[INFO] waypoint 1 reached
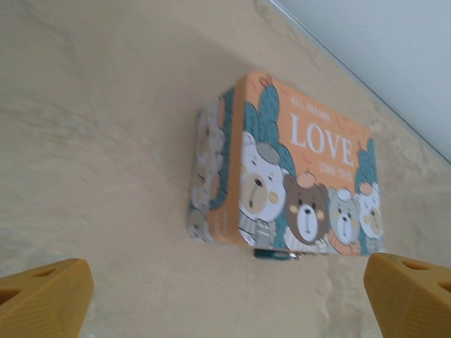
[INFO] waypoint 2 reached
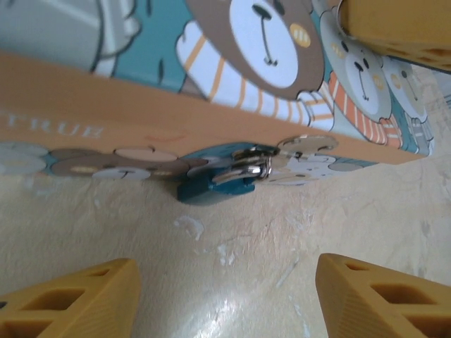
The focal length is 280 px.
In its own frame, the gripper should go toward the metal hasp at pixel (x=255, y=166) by 0.9 cm to the right and 3.2 cm up.
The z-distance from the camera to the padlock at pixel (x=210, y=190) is 10.3 cm.
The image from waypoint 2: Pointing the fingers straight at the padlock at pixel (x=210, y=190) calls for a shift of 0.7 cm to the left and 1.9 cm up.
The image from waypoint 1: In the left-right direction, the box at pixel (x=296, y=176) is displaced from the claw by 5.1 cm to the right.
